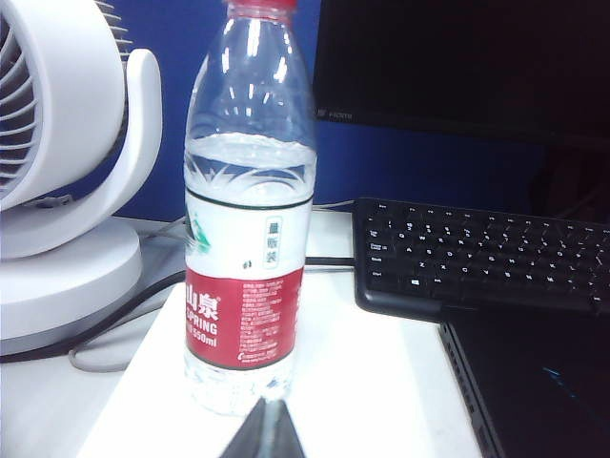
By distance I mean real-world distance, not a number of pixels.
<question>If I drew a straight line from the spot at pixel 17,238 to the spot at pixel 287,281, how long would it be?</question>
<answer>0.249m</answer>
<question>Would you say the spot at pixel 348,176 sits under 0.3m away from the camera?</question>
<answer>no</answer>
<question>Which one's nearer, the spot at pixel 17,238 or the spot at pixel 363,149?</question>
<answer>the spot at pixel 17,238</answer>
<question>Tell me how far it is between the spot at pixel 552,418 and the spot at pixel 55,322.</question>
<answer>0.340m</answer>
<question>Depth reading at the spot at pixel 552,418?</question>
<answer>0.249m</answer>
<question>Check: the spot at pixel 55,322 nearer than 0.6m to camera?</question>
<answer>yes</answer>
